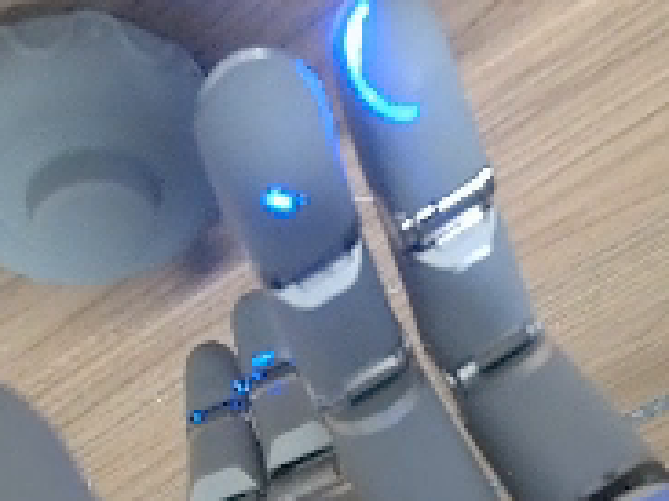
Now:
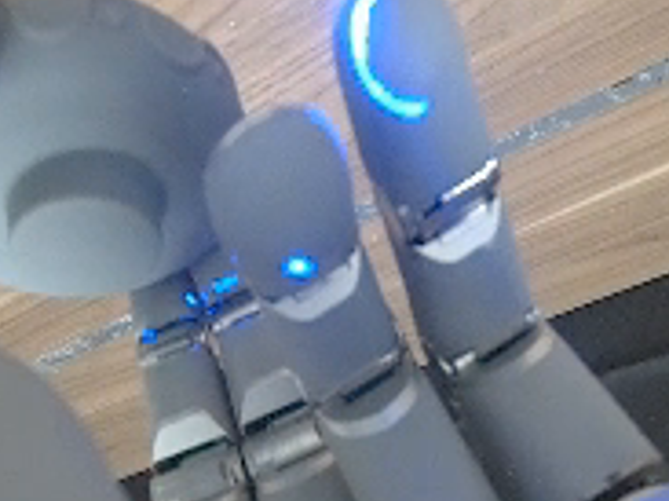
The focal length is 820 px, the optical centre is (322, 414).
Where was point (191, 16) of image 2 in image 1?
hidden
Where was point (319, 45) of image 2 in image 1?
hidden
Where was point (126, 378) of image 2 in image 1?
out of view
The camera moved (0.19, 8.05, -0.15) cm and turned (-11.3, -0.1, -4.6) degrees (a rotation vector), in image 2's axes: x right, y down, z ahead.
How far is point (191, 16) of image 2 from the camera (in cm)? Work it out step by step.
Match in image 1: hidden, so can't triangulate
Depth by eye ≈ 29.4 cm
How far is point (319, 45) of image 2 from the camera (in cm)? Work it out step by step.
Match in image 1: hidden, so can't triangulate
Depth by eye ≈ 31.9 cm
